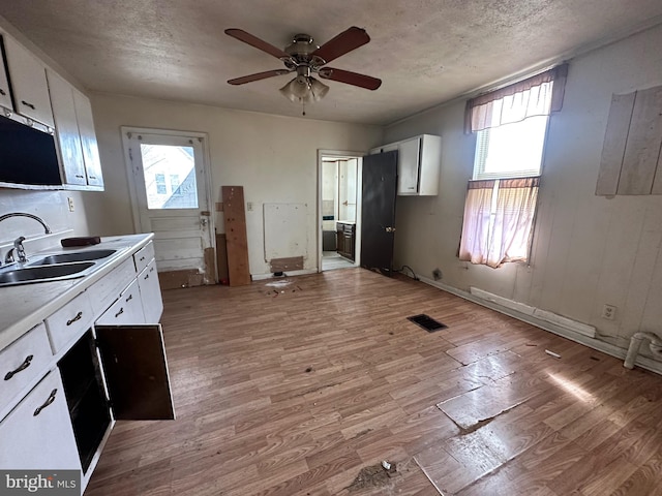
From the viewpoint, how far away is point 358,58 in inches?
93.2

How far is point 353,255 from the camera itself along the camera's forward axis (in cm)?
535

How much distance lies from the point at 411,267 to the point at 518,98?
261cm

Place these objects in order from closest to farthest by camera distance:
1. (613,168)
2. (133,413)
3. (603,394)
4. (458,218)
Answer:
1. (133,413)
2. (603,394)
3. (613,168)
4. (458,218)

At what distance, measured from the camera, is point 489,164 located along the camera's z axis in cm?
310

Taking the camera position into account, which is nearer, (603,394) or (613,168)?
(603,394)

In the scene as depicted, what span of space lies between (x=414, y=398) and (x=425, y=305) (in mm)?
1648

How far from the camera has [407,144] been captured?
387 cm

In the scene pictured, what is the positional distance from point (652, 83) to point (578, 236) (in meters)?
1.18

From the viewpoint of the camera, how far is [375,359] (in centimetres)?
219

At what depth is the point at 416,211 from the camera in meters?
4.27

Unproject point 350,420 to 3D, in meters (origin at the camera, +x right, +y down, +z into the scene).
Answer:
(0.12, 1.04, 1.60)

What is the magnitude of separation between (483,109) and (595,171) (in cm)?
132

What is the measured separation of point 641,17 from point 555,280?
2035 mm

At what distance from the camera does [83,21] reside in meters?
1.86

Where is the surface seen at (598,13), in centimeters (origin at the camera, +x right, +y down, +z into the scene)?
(179, -157, 178)

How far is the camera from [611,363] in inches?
83.7

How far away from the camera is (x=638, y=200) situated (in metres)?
2.03

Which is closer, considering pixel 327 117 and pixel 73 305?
pixel 73 305

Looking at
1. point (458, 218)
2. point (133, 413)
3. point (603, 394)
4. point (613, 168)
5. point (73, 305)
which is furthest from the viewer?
point (458, 218)

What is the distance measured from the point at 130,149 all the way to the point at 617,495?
5.05m

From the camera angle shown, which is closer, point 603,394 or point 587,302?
point 603,394

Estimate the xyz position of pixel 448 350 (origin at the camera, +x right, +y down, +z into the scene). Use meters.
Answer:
(1.02, 0.89, 2.31)
